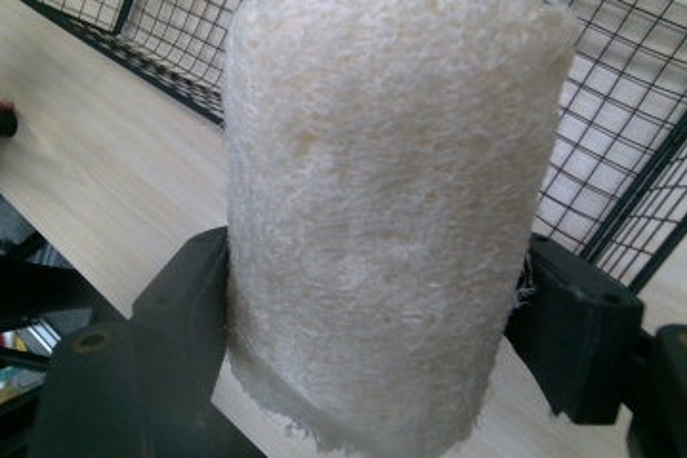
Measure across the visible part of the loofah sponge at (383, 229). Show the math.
Physical size ≈ 5.1 cm
Edges: (229, 229), (529, 229)
Apparent size = 529 - 229 = 300 px
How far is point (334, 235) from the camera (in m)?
0.064
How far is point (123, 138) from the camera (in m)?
0.334
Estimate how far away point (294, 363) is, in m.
0.076
